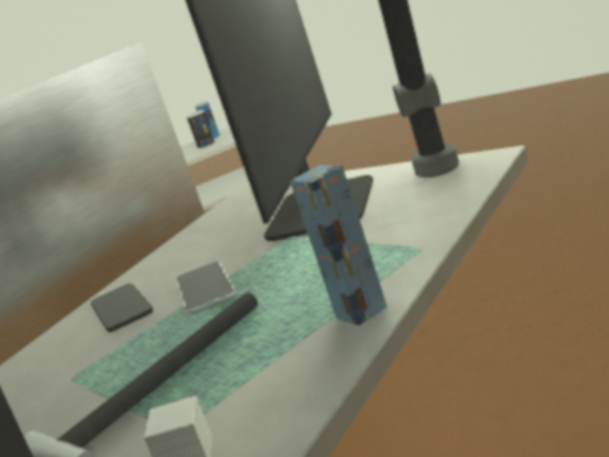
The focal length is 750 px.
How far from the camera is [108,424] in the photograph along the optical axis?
2.694 ft

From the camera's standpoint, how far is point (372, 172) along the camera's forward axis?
1424mm

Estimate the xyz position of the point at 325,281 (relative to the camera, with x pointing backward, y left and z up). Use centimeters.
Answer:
(-89.5, -2.4, -6.2)

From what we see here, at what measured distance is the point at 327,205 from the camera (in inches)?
33.05

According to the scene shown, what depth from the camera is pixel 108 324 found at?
1095 millimetres

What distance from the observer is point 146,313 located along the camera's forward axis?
109.9cm

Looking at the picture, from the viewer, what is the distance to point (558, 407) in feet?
6.932

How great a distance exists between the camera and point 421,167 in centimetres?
129.1

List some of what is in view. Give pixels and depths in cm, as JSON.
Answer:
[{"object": "box", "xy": [339, 243], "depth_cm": 85.5}, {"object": "phone", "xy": [205, 287], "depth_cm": 111.2}, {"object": "block", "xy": [178, 438], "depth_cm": 69.9}]

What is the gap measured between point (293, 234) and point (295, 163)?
116mm

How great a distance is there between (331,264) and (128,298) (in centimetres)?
43.8

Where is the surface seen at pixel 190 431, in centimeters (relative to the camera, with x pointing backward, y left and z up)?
(-69.8, 10.6, -18.9)

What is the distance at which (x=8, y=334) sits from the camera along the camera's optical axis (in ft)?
4.147
